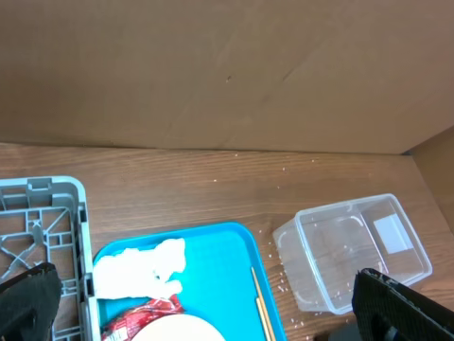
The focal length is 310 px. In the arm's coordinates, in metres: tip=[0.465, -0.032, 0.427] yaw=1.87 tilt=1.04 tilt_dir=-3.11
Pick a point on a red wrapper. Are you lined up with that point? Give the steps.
Red wrapper: at (138, 316)
Where the gripper would land, going straight down: (89, 330)
Offset right in the picture ≈ 0.072 m
Offset up in the picture ≈ 0.024 m
Picture right, in the arm's axes = (cos(yaw), sin(yaw)) = (cos(1.87), sin(1.87)) = (-0.295, 0.956)
Picture up, in the arm's axes = (-sin(yaw), cos(yaw)) = (-0.956, -0.295)
Move = offset right * picture right + offset up * picture up = 0.072 * (-0.295, 0.956) + 0.024 * (-0.956, -0.295) = (-0.044, 0.062) m
Goal = tip + move = (0.465, -0.032) + (-0.044, 0.062) = (0.421, 0.030) m
Distance to move = sqrt((-0.044)^2 + 0.062^2) = 0.076 m
Lined up (within 0.02 m)? 0.076 >= 0.02, so no
